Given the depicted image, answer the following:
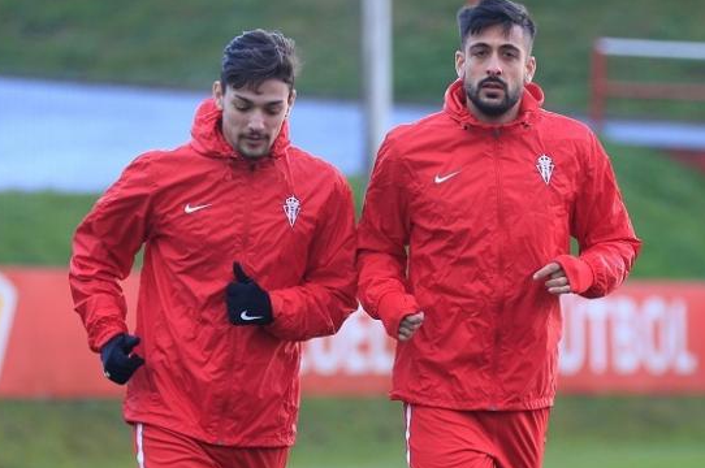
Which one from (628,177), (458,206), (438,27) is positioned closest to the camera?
(458,206)

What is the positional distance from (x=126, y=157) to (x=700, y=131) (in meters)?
15.8

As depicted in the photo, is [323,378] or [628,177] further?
[628,177]

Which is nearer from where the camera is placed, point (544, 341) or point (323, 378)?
point (544, 341)

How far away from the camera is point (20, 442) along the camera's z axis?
110 ft

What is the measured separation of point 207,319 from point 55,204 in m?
27.4

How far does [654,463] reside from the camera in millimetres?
35484

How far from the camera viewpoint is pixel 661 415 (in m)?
40.4

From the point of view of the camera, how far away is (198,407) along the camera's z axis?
13.8 meters

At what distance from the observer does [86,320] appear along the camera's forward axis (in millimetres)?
14028

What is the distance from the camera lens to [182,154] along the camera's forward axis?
1418cm

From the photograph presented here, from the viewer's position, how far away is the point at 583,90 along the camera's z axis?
218 ft

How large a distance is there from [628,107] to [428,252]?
52.7 m

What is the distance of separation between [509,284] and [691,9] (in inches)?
2358

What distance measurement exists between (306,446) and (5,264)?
146 inches

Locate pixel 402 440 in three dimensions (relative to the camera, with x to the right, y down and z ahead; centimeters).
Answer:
(50, 206, 3787)

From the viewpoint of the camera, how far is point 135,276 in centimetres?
3320

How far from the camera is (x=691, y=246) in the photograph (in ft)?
160

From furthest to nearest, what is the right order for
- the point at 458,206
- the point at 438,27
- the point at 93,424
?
the point at 438,27 > the point at 93,424 > the point at 458,206

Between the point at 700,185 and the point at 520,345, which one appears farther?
the point at 700,185

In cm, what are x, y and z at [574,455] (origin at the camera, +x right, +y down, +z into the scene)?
(215, 215, 3674)

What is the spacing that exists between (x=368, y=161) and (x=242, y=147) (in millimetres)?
28321

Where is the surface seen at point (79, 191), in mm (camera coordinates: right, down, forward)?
(-3048, -473, 42453)
